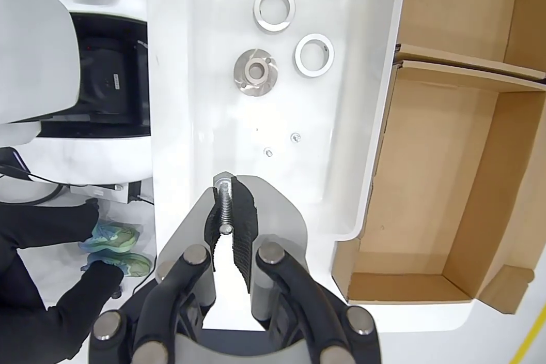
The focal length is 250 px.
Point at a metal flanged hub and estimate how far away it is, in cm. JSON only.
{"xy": [255, 72], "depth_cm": 30.5}
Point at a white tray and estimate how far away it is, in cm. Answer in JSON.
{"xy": [373, 101], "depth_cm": 25.0}
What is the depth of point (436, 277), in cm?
40.9
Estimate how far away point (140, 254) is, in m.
1.19
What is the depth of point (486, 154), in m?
0.35
